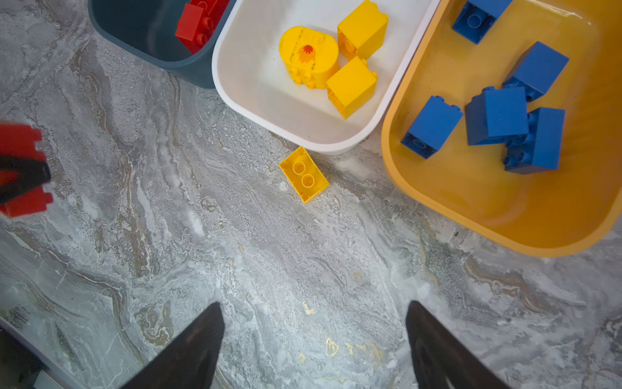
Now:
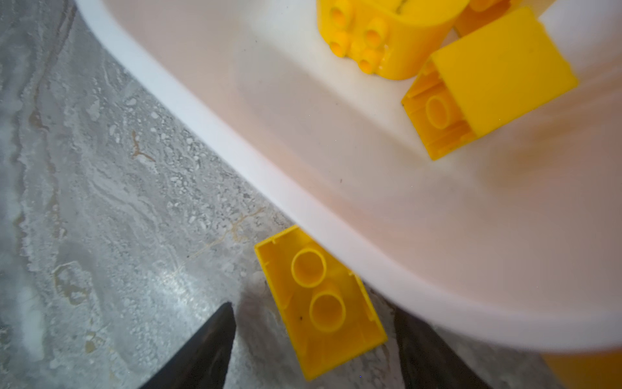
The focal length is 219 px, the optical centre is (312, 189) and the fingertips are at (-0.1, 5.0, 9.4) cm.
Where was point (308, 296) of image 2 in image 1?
[300, 177]
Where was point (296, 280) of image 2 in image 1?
[295, 172]
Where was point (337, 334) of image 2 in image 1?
[312, 187]
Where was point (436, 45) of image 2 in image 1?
[328, 78]
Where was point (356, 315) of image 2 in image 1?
[317, 179]
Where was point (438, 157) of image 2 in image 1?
[346, 117]
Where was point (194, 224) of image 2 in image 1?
[252, 169]
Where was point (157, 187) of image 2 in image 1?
[233, 158]
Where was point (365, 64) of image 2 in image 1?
[309, 86]
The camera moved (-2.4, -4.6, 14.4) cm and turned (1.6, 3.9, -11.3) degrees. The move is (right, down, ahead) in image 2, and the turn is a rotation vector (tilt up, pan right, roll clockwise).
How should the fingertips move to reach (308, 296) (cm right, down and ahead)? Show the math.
Same point in image 1: (300, 177)
Lens distortion: small, but non-square pixels can throw off triangulation
Depth by eye ≈ 8.2 cm
Right of the camera ≈ -0.2 cm
Down from the camera ≈ 3.7 cm
From the fingertips = (right, down, depth) − fingertips = (-0.2, 3.7, 8.2) − (-0.1, 5.0, 9.4) = (-0.1, -1.3, -1.2) cm
If I closed now, would that point be between the fingertips? maybe
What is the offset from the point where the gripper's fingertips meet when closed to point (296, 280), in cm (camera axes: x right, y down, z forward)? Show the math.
Same point in image 1: (295, 172)
Lens distortion: small
With the camera's turn undone = (295, 172) rotated by (-1.6, -3.9, 11.3) degrees = (283, 174)
Disparity in y = 174 − 280 = -106 px
Pixels from centre = 174 − 189 = -15 px
Depth = (focal length × move down − pixels from centre × move ahead) / disparity = (219 × (-4.6) − (-15) × 14.4) / (-106) = (-1007.4 − (-216)) / (-106) = -791.4 / (-106) = 7.5 cm
Right of the camera ≈ -0.6 cm
Down from the camera ≈ 2.9 cm
From the fingertips = (right, down, depth) − fingertips = (-0.6, 2.9, 7.5) − (-0.1, 5.0, 9.4) = (-0.5, -2.1, -1.9) cm
If I closed now, would that point be between the fingertips? no
